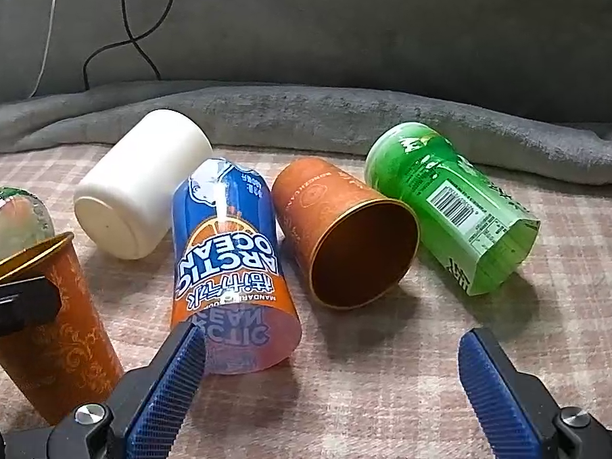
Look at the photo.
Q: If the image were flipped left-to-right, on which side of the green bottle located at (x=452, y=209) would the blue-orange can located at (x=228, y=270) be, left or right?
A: right
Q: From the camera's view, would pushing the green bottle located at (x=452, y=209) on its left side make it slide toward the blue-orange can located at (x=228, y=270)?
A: no
